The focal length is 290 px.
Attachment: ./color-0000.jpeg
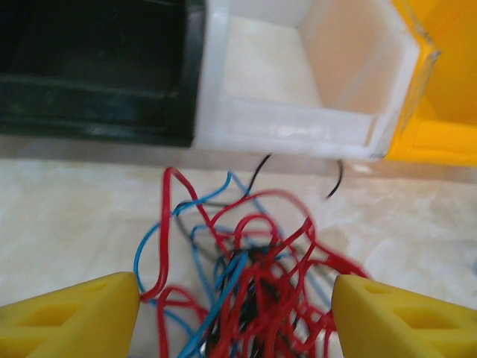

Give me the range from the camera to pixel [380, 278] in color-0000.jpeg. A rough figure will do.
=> I'd say 176 mm.
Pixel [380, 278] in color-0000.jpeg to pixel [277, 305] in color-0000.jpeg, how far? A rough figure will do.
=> About 78 mm, straight-line.
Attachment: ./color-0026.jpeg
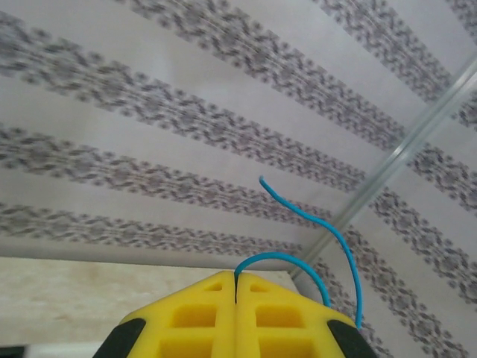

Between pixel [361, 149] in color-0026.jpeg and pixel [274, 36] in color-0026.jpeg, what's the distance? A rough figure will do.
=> Just about 359 mm.
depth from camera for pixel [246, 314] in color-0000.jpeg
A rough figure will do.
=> Estimated at 134 mm.
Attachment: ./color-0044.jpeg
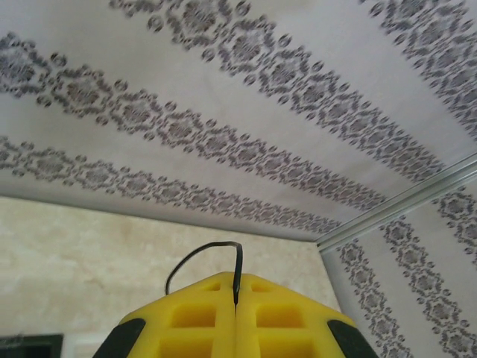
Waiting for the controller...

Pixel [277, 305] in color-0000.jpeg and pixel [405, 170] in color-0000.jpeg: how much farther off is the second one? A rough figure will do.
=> That's about 91 mm.
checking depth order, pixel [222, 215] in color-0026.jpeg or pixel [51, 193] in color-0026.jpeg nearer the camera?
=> pixel [51, 193] in color-0026.jpeg
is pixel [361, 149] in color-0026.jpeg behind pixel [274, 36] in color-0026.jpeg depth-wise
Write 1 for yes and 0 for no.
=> 1
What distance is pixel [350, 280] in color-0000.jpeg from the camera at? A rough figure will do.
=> Its depth is about 84 mm.
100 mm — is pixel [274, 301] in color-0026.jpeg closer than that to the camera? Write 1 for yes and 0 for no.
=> 1
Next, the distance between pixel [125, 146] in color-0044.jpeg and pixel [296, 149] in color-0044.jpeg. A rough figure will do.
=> approx 258 mm
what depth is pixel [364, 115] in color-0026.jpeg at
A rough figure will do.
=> Somewhere near 609 mm.
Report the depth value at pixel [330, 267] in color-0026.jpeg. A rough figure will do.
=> Pixel [330, 267] in color-0026.jpeg sits about 804 mm away.
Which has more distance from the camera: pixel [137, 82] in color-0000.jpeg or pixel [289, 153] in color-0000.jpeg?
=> Pixel [137, 82] in color-0000.jpeg is further away.
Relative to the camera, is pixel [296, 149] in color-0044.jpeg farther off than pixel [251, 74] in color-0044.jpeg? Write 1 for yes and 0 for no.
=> 1
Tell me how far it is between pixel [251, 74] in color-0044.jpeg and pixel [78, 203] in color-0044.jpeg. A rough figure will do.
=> 330 mm
